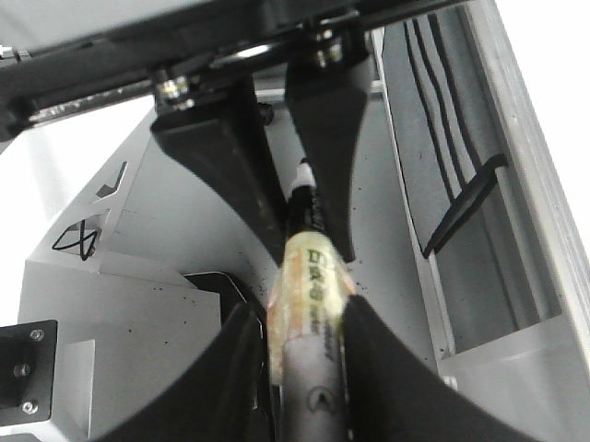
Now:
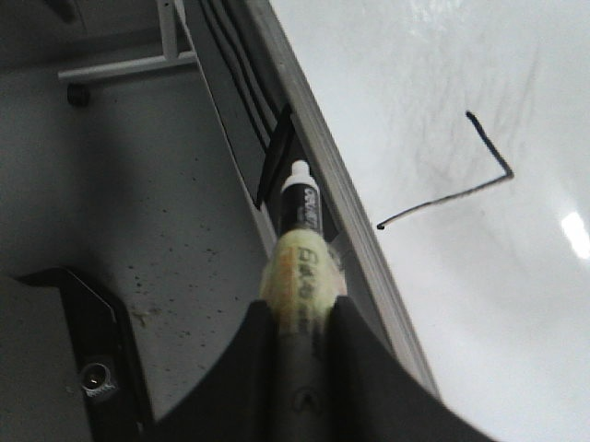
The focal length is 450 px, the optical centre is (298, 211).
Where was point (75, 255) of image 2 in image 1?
[235, 262]
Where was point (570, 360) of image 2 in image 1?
out of view
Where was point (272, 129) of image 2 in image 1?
[466, 180]
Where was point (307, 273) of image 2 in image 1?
moved
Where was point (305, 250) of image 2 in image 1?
moved
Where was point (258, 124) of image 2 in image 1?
[449, 171]
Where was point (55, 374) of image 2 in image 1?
hidden
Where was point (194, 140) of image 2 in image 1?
[360, 168]
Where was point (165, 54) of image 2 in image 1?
hidden
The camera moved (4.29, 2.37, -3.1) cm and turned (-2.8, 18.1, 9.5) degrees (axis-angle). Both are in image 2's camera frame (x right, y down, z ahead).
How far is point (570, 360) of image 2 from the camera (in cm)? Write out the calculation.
Match in image 1: out of view, so can't triangulate
Depth ≈ 23.9 cm
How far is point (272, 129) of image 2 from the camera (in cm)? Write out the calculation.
Match in image 1: (466, 180)
Lens distortion: small
With the camera's turn undone = (466, 180) rotated by (2.8, -18.1, -9.5) degrees = (309, 146)
Parallax in x = 309 - 272 = 37 px
Pixels from centre = 309 - 298 = 11 px
Depth = (focal length × move right - pixels from centre × move ahead) / parallax = (450 × 4.29 - 11 × (-3.1)) / 37 = (1930.5 - (-34.1)) / 37 = 1964.6 / 37 = 53.1 cm
